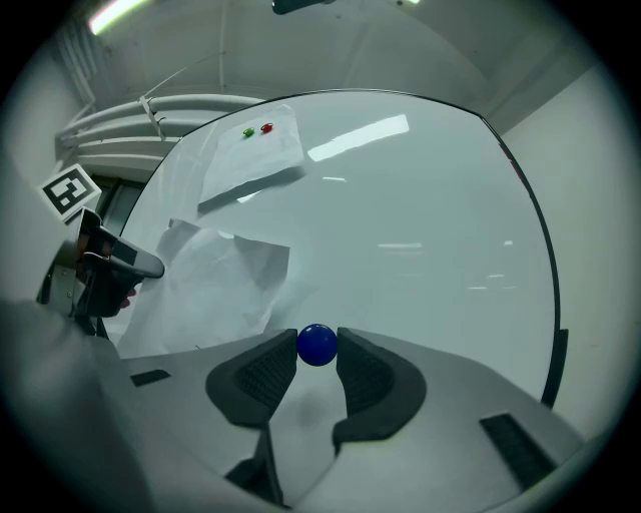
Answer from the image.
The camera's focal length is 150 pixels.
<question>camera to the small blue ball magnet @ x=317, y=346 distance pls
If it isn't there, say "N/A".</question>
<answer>Close to 98 mm.</answer>
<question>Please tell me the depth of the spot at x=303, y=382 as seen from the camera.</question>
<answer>About 116 mm.</answer>
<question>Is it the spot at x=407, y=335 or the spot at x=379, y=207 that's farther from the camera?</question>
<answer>the spot at x=379, y=207</answer>
